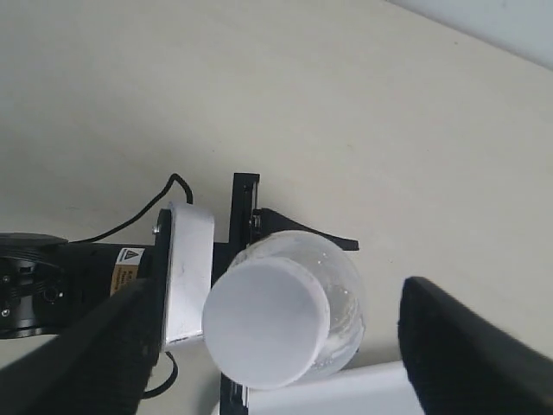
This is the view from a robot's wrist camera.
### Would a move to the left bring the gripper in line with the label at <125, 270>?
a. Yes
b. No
a

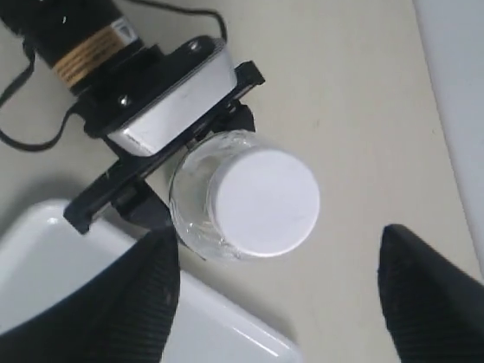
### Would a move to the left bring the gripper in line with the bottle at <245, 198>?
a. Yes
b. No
a

